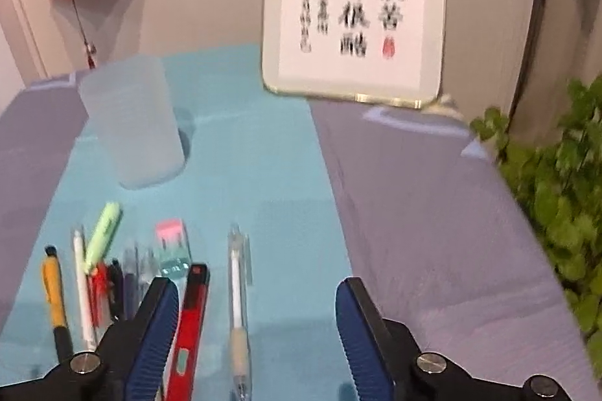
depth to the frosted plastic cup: 11 inches.
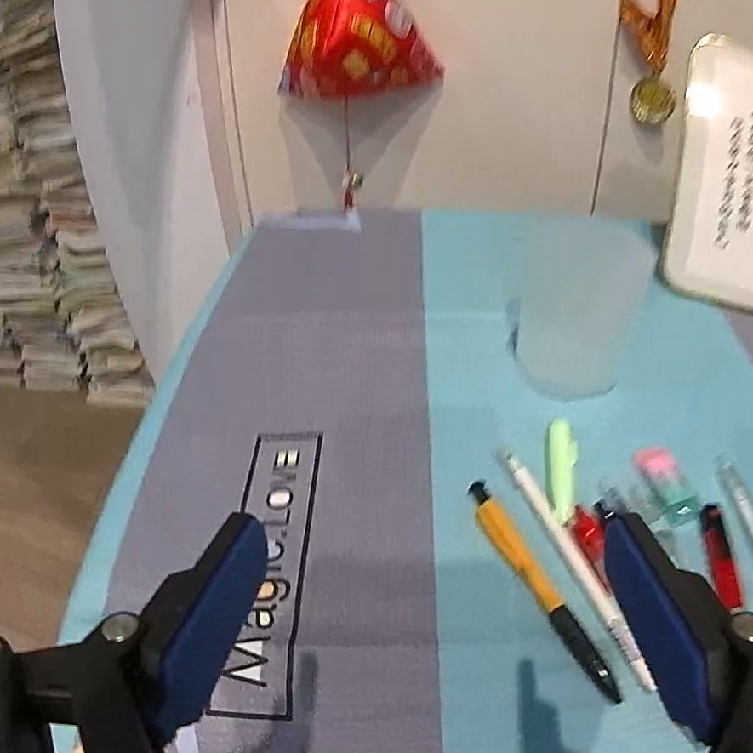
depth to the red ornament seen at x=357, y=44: 18 inches.
